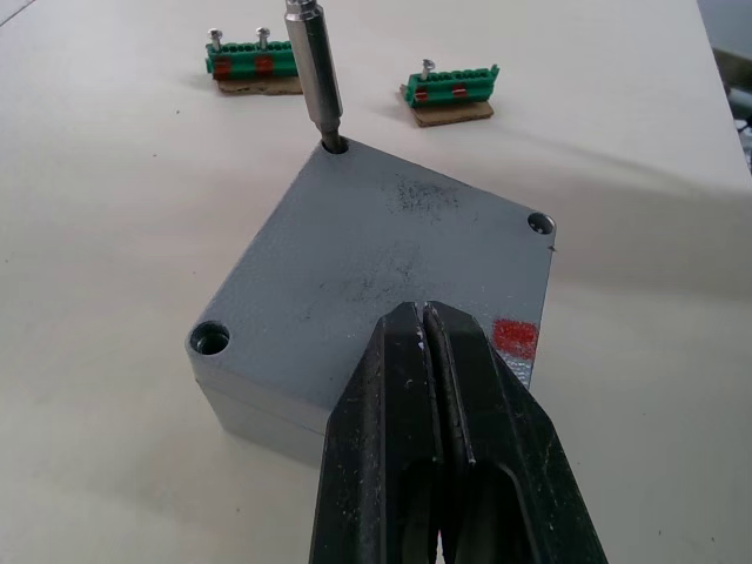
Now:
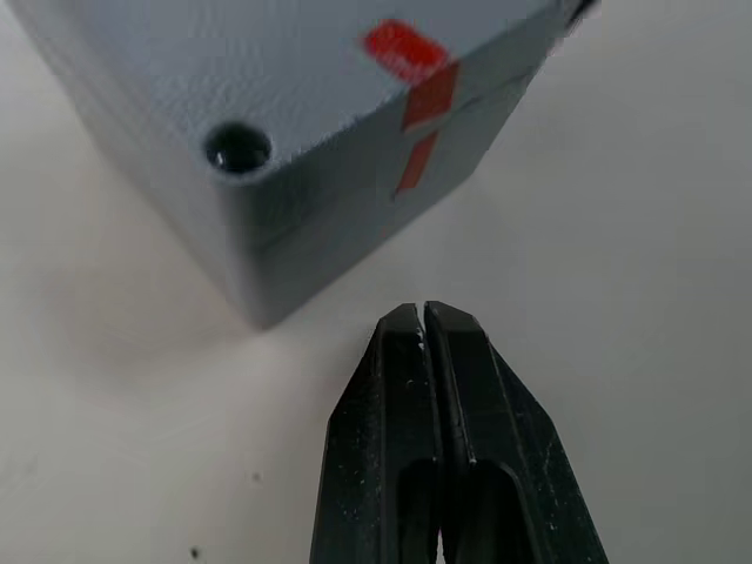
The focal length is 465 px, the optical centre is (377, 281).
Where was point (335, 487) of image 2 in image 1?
on the gripper
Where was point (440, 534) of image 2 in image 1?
on the gripper
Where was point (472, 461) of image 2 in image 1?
on the gripper
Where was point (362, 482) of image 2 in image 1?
on the gripper
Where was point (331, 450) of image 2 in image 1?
on the gripper
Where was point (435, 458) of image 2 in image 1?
on the gripper
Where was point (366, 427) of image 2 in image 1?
on the gripper
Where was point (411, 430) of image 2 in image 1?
on the gripper
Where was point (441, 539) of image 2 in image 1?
on the gripper
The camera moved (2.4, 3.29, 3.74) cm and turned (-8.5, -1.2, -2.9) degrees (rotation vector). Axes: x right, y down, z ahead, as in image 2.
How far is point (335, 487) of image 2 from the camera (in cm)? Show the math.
In image 1: it moves with the camera, so can't triangulate
Depth by eye ≈ 5.7 cm
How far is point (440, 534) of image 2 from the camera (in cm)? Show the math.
In image 1: it moves with the camera, so can't triangulate
Depth by eye ≈ 6.5 cm
